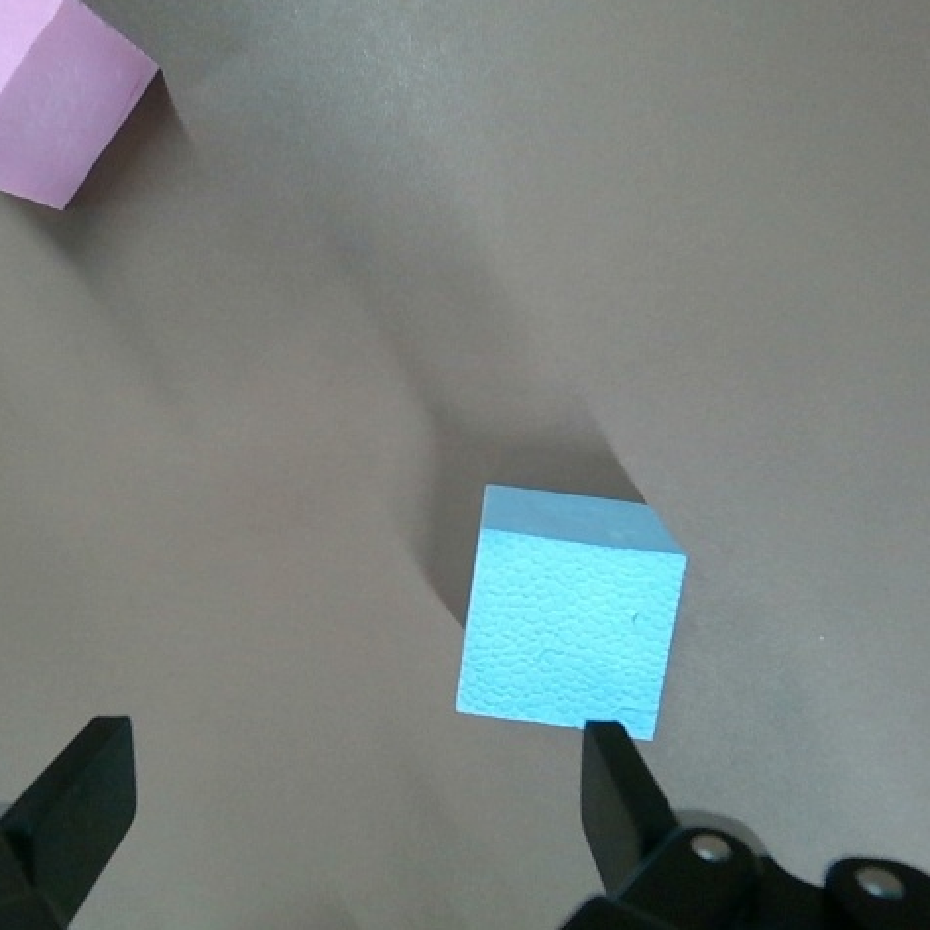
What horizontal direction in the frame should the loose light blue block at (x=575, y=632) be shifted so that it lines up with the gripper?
left
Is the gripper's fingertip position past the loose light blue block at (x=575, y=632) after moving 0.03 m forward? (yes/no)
No.
